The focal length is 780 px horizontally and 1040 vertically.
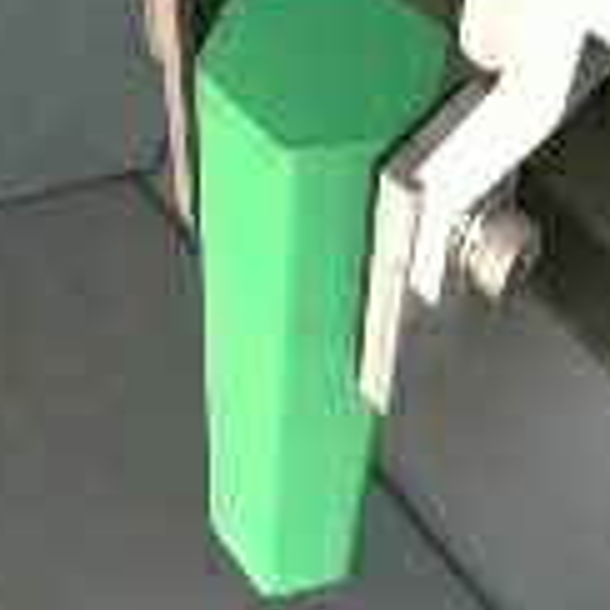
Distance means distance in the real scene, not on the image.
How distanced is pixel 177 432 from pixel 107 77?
167 mm

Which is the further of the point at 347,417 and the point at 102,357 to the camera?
the point at 102,357

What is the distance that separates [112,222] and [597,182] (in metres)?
0.287

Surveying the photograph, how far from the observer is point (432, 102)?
11.7 cm

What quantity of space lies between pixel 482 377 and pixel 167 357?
0.182 meters

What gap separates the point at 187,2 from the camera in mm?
132

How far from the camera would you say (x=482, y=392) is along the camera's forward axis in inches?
16.45

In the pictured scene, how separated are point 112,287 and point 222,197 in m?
0.366

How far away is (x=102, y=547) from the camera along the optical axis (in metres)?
0.416

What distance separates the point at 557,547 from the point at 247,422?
0.298m

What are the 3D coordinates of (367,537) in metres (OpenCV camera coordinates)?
(0.034, 0.097, 0.425)

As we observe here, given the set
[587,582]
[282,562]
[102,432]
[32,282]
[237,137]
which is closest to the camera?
[237,137]

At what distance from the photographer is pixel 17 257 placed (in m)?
0.487

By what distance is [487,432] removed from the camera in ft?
1.371

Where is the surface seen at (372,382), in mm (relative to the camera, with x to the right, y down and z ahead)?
(11, 10, 133)

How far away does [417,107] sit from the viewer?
0.121 meters

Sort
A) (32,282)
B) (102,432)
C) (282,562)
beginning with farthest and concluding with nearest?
(32,282), (102,432), (282,562)

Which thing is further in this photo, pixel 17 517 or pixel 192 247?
pixel 192 247

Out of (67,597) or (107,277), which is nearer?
(67,597)

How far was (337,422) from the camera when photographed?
15.0 cm

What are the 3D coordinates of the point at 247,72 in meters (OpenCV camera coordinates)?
(-0.009, -0.027, 0.123)

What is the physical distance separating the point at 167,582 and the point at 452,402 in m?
0.171

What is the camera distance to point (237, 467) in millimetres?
166
